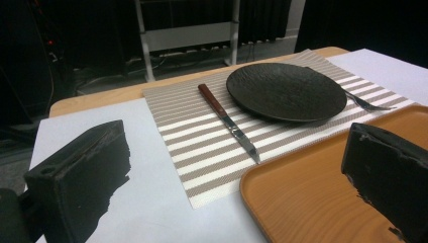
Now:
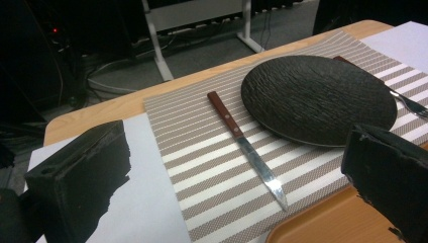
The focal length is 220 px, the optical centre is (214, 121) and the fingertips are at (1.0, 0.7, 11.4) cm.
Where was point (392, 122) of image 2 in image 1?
[343, 110]
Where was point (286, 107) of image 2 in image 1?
[263, 97]
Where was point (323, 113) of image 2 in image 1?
[292, 103]
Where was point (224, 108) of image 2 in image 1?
[212, 96]
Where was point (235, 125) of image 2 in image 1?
[221, 107]
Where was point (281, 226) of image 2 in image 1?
[252, 170]
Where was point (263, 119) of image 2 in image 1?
[244, 102]
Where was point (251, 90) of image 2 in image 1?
[235, 84]
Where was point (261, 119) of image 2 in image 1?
[242, 102]
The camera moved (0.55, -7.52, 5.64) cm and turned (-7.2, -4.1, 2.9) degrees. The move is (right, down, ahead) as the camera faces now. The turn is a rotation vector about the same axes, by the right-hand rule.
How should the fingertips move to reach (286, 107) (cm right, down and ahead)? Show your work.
In image 1: (263, 97)
Lens distortion: small
Corrected for the turn = (263, 97) rotated by (7.2, 4.1, -2.9) degrees = (279, 65)
Parallax in y = 65 − 107 = -42 px
Pixels from centre = 65 − 121 = -56 px
Depth = (focal length × move down − pixels from centre × move ahead) ÷ parallax = (220 × (-7.52) − (-56) × 5.64) ÷ (-42) = (-1654.4 − (-315.84)) ÷ (-42) = -1338.56 ÷ (-42) = 31.9 cm
Right of the camera = (x − centre x) × depth ÷ focal length = (286 − 214) × 31.9 ÷ 220 = 10.4 cm
Down from the camera = (y − centre y) × depth ÷ focal length = (107 − 121) × 31.9 ÷ 220 = -2.0 cm
Offset = (right, down, depth) − fingertips = (10.4, -2.0, 31.9) − (1.0, 0.7, 11.4) = (9.4, -2.7, 20.5) cm
Between the fingers? no
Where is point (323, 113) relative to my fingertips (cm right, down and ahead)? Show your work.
In image 1: (292, 103)
Lens distortion: small
Corrected for the turn = (292, 103) rotated by (7.2, 4.1, -2.9) degrees = (310, 69)
Parallax in y = 69 − 113 = -44 px
Pixels from centre = 69 − 121 = -52 px
Depth = (focal length × move down − pixels from centre × move ahead) ÷ parallax = (220 × (-7.52) − (-52) × 5.64) ÷ (-44) = (-1654.4 − (-293.28)) ÷ (-44) = -1361.12 ÷ (-44) = 30.9 cm
Right of the camera ≈ 15.5 cm
Down from the camera ≈ -1.1 cm
Offset = (right, down, depth) − fingertips = (15.5, -1.1, 30.9) − (1.0, 0.7, 11.4) = (14.5, -1.8, 19.5) cm
Between the fingers? no
